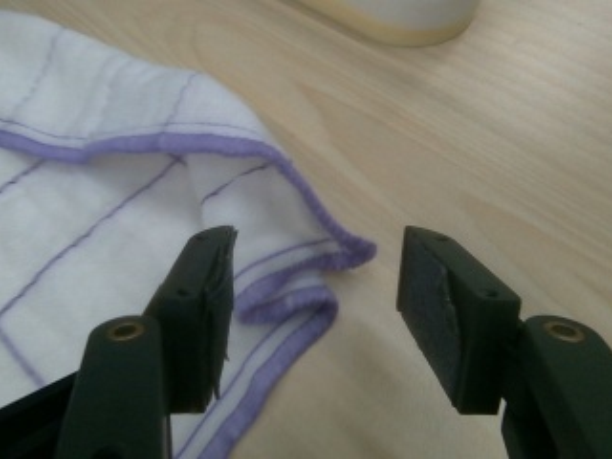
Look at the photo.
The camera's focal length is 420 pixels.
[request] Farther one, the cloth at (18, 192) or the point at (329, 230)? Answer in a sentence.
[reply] Looking at the cloth at (18, 192) and the point at (329, 230), the one further back is the cloth at (18, 192).
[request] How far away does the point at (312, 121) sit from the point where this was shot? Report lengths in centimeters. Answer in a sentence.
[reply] The distance between the lens and the point at (312, 121) is 17.8 centimeters.
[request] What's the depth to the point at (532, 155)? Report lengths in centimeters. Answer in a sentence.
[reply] The estimated depth of the point at (532, 155) from the camera is 17.0 centimeters.
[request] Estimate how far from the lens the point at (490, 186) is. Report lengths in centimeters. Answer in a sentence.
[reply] In camera coordinates, the point at (490, 186) has a depth of 16.4 centimeters.
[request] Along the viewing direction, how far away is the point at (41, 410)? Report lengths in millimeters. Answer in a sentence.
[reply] The point at (41, 410) lies at roughly 58 millimeters from the camera.
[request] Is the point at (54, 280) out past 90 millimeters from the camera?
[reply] yes
